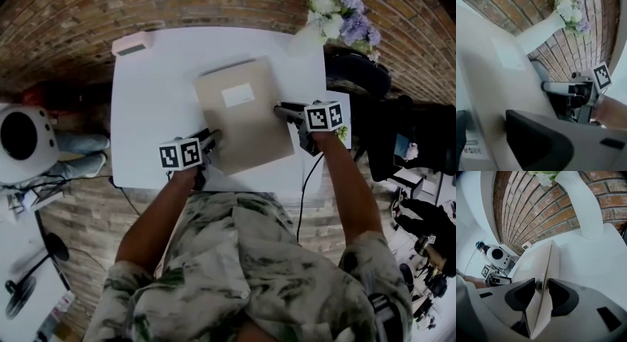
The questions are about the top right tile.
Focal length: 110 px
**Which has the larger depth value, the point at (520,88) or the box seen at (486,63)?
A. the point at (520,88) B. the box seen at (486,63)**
A

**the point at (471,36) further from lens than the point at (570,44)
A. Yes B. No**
B

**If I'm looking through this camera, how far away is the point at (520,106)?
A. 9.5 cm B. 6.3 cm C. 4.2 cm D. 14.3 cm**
D

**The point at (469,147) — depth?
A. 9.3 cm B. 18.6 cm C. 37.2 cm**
A

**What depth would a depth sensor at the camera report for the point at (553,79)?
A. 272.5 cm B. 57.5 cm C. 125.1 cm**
C

